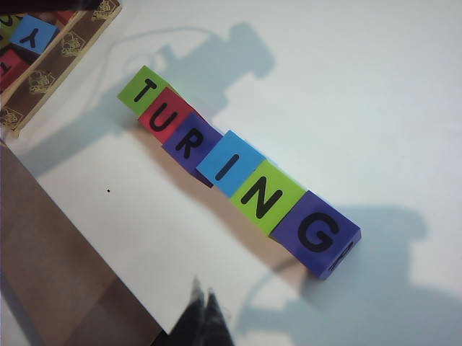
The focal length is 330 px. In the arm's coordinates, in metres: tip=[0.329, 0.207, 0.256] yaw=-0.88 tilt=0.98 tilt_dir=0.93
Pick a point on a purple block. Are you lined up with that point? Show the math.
Purple block: pixel (315, 232)
Spot straight below the gripper: (312, 306)
Error right in the image ≈ 0.013 m
Error up in the image ≈ 0.054 m
Image right, in the arm's axes = (cos(yaw), sin(yaw)) = (cos(-0.88), sin(-0.88)) = (0.637, -0.771)
Image up, in the arm's axes = (-sin(yaw), cos(yaw)) = (0.771, 0.637)
Move = error right × image right + error up × image up = 0.013 × (0.637, -0.771) + 0.054 × (0.771, 0.637) = (0.050, 0.024) m
New position = tip + move = (0.329, 0.207) + (0.050, 0.024) = (0.379, 0.231) m
Length of the move = √(0.050² + 0.024²) = 0.055 m
Lined up (within 0.02 m)? 0.055 ≥ 0.02, so no
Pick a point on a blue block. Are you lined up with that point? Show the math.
Blue block: pixel (232, 161)
Spot straight below the gripper: (312, 306)
Error right in the image ≈ -0.058 m
Error up in the image ≈ 0.124 m
Image right, in the arm's axes = (cos(yaw), sin(yaw)) = (cos(-0.88), sin(-0.88)) = (0.637, -0.771)
Image up, in the arm's axes = (-sin(yaw), cos(yaw)) = (0.771, 0.637)
Move = error right × image right + error up × image up = -0.058 × (0.637, -0.771) + 0.124 × (0.771, 0.637) = (0.059, 0.124) m
New position = tip + move = (0.329, 0.207) + (0.059, 0.124) = (0.388, 0.331) m
Length of the move = √(0.059² + 0.124²) = 0.137 m
Lined up (within 0.02 m)? 0.137 ≥ 0.02, so no
